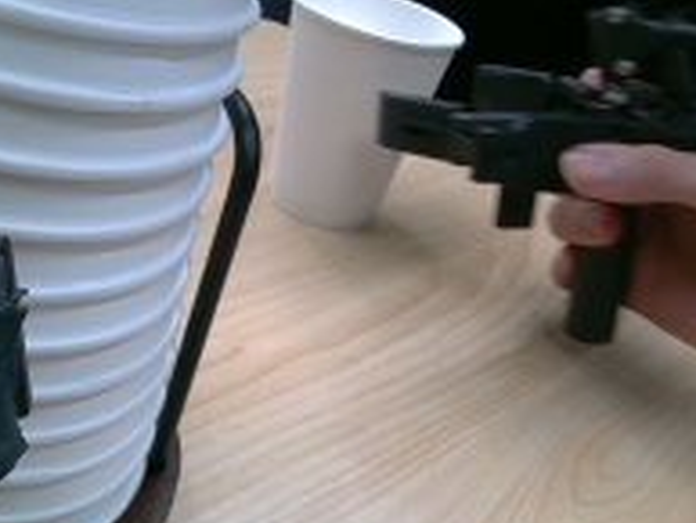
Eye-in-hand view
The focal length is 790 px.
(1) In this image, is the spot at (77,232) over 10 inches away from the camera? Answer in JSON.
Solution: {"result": false}
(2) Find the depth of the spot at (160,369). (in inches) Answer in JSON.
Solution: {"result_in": 8.0}
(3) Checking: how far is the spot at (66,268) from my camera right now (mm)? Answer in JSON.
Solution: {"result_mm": 155}
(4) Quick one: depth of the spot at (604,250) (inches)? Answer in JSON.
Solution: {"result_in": 13.5}
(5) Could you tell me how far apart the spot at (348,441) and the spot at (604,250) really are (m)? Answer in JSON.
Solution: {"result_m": 0.142}
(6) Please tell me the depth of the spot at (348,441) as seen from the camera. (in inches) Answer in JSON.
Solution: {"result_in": 11.3}
